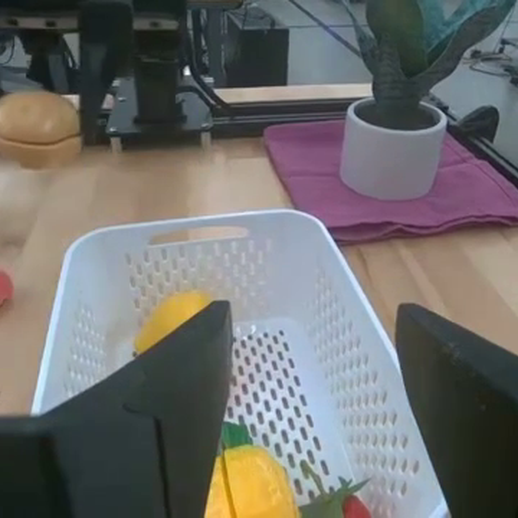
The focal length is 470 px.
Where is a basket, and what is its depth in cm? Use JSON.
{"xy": [317, 393], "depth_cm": 28.7}
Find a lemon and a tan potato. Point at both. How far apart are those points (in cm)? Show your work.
Lemon: pixel (183, 304), depth ≈ 29.2 cm
Tan potato: pixel (32, 120), depth ≈ 23.5 cm
Difference in the image plane ≈ 11.9 cm
Depth difference = 29.2 - 23.5 = 5.7 cm
Straight-line distance = √(difference in the image plane² + depth difference²) = √(11.9² + 5.7²) = 13.2 cm
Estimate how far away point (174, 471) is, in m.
0.07
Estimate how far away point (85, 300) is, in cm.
26.4
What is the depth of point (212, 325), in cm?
9.2
